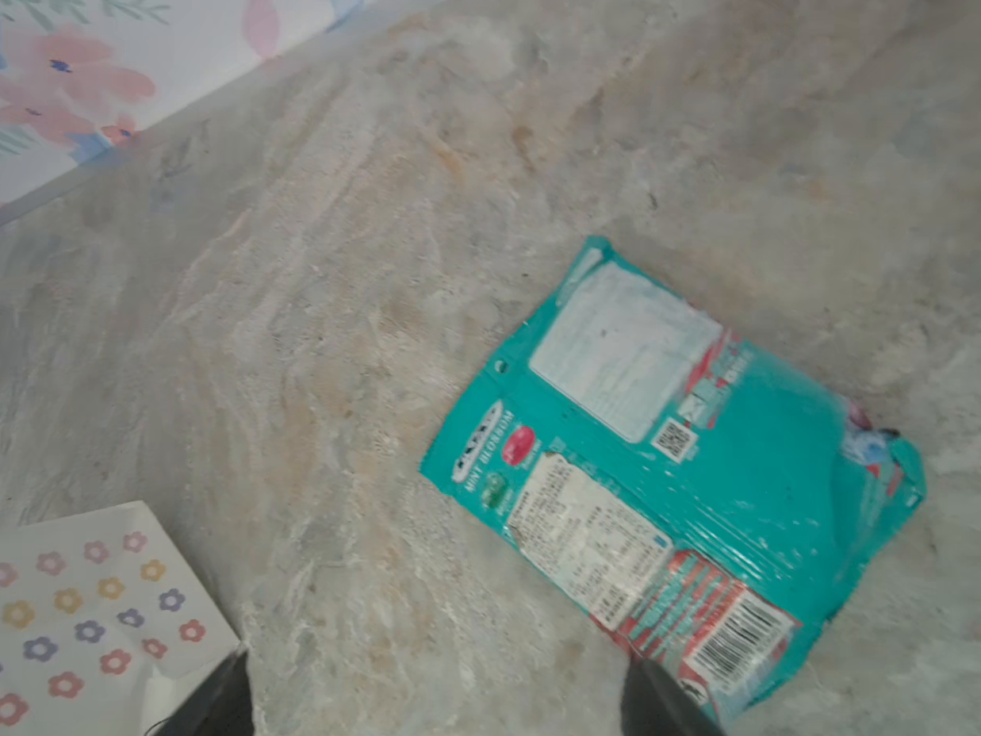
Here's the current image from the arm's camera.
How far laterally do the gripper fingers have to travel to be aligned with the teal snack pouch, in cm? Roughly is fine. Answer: right: 10
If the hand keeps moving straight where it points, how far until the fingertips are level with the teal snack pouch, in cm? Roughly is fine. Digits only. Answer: 11
